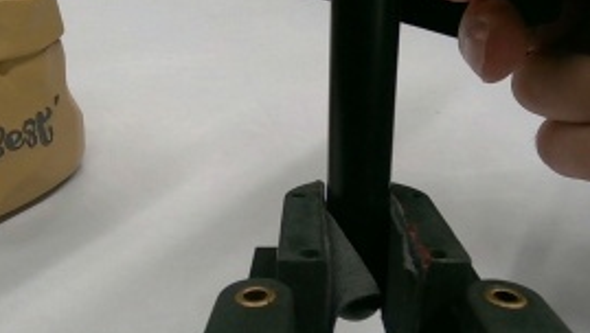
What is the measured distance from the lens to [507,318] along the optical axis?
0.06 m

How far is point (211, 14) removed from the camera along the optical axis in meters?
0.42

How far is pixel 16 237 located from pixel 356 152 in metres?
0.15

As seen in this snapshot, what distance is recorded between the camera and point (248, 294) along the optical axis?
0.07m

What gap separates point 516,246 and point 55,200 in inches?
7.71

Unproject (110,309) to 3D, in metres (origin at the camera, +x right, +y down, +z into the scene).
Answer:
(-0.060, 0.047, 0.152)

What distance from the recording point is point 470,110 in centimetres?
32.1

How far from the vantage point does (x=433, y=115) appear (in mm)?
307

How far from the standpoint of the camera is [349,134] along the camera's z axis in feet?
0.24

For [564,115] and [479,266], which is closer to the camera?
[564,115]

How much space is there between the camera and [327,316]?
73mm

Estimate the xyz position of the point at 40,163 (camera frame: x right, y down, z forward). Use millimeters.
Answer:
(-95, -1, 181)

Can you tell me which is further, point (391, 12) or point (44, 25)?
point (44, 25)

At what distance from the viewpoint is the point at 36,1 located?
16.4 centimetres

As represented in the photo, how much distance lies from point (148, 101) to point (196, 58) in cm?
7.4

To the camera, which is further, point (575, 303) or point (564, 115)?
point (575, 303)

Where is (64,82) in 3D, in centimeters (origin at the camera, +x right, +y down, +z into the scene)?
(-8.8, -3.2, 18.7)

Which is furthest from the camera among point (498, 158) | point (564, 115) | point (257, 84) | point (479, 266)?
point (257, 84)

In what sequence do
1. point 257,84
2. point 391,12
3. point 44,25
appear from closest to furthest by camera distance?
point 391,12
point 44,25
point 257,84

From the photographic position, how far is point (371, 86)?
0.235 feet

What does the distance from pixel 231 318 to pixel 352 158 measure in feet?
0.10

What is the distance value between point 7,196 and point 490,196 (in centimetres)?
21.2

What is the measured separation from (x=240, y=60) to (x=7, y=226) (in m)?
0.20
